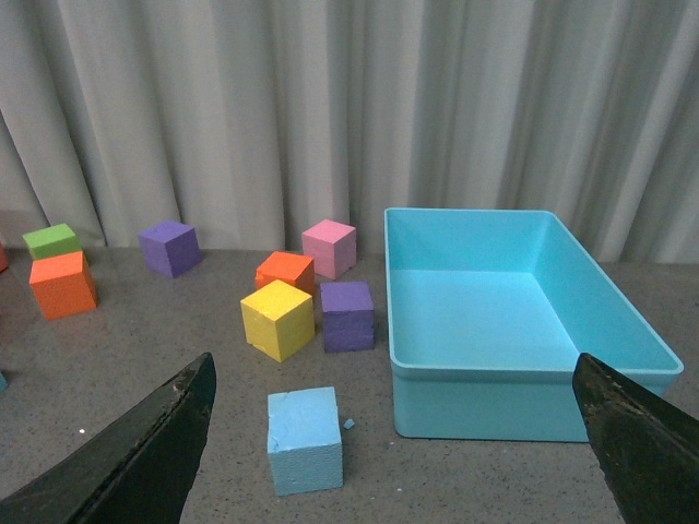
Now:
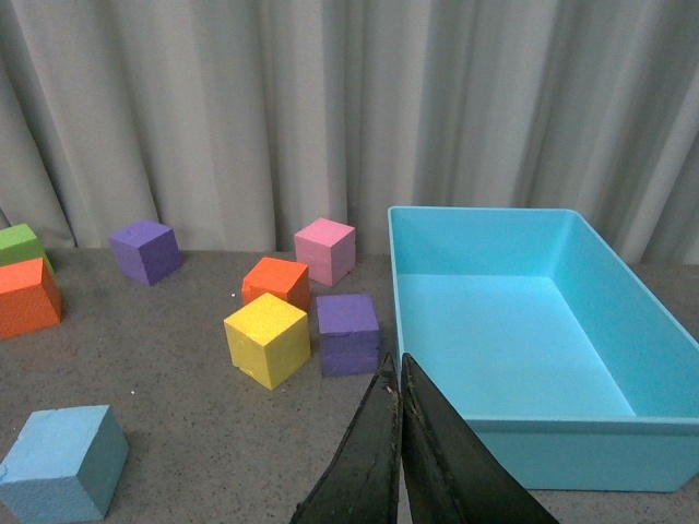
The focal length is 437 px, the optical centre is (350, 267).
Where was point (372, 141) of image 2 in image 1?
[372, 151]
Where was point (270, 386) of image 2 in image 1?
[279, 359]
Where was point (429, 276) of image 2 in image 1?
[422, 271]
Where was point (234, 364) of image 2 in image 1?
[248, 341]
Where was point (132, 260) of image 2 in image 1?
[159, 255]
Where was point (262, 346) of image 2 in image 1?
[273, 321]
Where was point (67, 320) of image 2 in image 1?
[101, 306]
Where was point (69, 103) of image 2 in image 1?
[108, 117]
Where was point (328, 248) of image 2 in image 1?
[331, 244]
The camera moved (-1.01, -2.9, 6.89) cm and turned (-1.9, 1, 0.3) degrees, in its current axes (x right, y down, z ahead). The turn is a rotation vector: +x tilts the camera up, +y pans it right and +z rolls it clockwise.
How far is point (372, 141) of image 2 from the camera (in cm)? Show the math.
In image 1: (372, 151)
Lens distortion: small
With the camera's turn undone = (372, 151) rotated by (1.9, -1, -0.3) degrees = (364, 135)
Shift in x = 364 - 372 = -8 px, too small to triangulate
Estimated depth ≈ 61.4 cm
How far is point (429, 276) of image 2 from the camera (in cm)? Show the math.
In image 1: (422, 271)
Lens distortion: small
With the camera's turn undone = (422, 271) rotated by (1.9, -1, -0.3) degrees = (414, 256)
Shift in y = 256 - 276 = -20 px
Pixels from centre = 256 - 267 = -11 px
Depth = (focal length × move down - pixels from centre × move ahead) / shift = (437 × (-2.9) - (-11) × 6.89) / (-20) = (-1267.3 - (-75.79)) / (-20) = -1191.51 / (-20) = 59.6 cm
